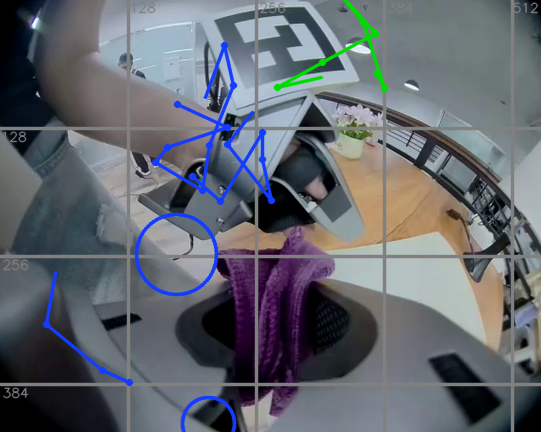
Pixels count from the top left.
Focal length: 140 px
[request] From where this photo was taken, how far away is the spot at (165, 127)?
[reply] 95 mm
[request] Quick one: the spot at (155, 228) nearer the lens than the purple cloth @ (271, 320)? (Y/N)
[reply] N
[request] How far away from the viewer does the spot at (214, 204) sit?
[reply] 103 mm
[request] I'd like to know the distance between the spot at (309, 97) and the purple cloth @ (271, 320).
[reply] 120 mm
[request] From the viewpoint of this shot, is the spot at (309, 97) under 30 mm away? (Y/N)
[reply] N
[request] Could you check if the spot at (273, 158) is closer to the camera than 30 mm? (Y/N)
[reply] N
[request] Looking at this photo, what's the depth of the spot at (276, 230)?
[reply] 150 mm
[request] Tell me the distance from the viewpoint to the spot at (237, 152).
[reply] 70 mm
